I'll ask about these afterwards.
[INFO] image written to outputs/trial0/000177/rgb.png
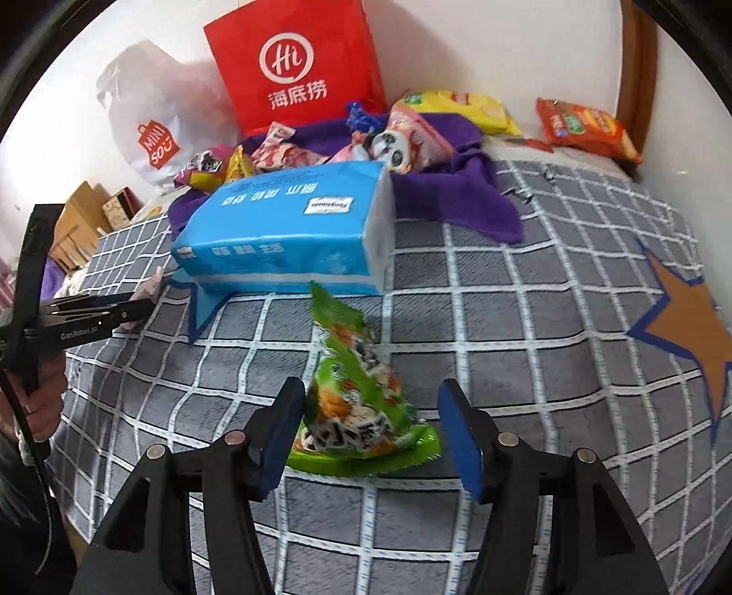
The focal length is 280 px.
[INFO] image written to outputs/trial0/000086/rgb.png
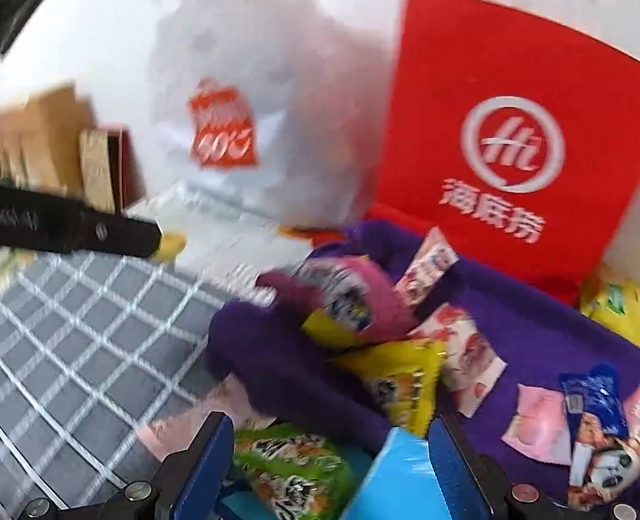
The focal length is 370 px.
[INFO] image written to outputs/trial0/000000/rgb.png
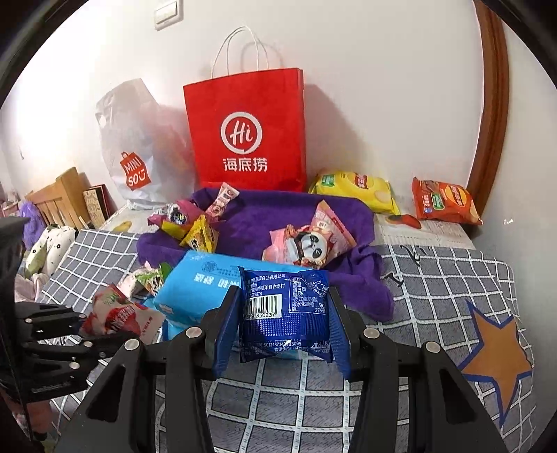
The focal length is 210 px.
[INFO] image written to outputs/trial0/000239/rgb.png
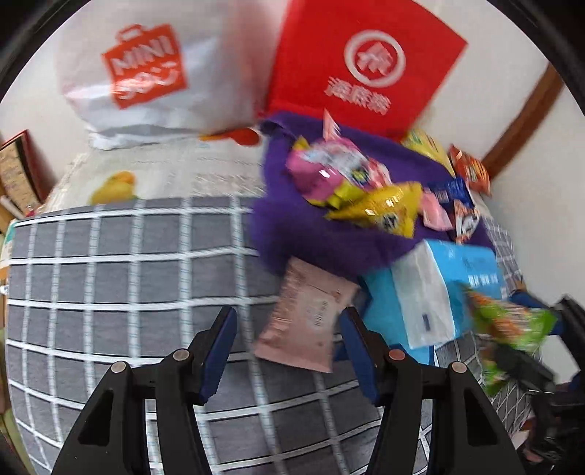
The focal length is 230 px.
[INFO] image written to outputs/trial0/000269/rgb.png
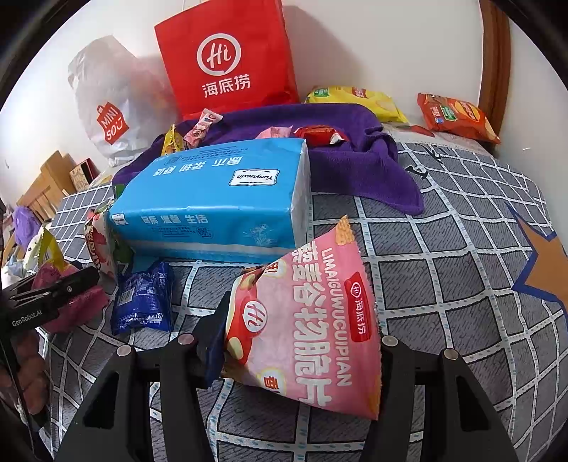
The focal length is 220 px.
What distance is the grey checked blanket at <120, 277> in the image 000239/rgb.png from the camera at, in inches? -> The grey checked blanket at <120, 277> in the image 000239/rgb.png is at a depth of 5.3 inches.
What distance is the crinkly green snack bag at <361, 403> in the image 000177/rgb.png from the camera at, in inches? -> The camera sees the crinkly green snack bag at <361, 403> in the image 000177/rgb.png at a depth of 3.9 inches.
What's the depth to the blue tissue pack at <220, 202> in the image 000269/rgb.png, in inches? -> The distance between the lens and the blue tissue pack at <220, 202> in the image 000269/rgb.png is 4.4 inches.
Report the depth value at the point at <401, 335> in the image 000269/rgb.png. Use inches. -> The camera's distance to the point at <401, 335> in the image 000269/rgb.png comes out to 4.1 inches.
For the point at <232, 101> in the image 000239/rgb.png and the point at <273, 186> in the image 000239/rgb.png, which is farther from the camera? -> Between the point at <232, 101> in the image 000239/rgb.png and the point at <273, 186> in the image 000239/rgb.png, the more distant from the lens is the point at <232, 101> in the image 000239/rgb.png.
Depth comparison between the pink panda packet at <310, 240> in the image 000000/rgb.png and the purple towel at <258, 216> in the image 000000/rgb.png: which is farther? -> Comparing the pink panda packet at <310, 240> in the image 000000/rgb.png with the purple towel at <258, 216> in the image 000000/rgb.png, the object at greater depth is the purple towel.
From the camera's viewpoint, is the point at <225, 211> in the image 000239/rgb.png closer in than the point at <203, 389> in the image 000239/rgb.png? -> No.
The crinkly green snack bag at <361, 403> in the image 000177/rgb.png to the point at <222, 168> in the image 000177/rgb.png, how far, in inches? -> Going straight from the crinkly green snack bag at <361, 403> in the image 000177/rgb.png to the point at <222, 168> in the image 000177/rgb.png covers 11.9 inches.
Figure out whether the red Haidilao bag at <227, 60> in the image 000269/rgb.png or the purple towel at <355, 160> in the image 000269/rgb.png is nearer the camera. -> Comparing the purple towel at <355, 160> in the image 000269/rgb.png with the red Haidilao bag at <227, 60> in the image 000269/rgb.png, the nearer to the camera is the purple towel.
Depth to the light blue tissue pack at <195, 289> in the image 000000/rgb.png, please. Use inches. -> The camera sees the light blue tissue pack at <195, 289> in the image 000000/rgb.png at a depth of 7.7 inches.
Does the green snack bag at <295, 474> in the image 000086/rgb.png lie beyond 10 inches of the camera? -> No.
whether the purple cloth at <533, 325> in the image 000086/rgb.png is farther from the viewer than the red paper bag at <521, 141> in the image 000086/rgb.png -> Yes.
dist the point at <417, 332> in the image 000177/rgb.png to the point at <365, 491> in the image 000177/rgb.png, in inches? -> The distance separating the point at <417, 332> in the image 000177/rgb.png and the point at <365, 491> in the image 000177/rgb.png is roughly 3.6 inches.
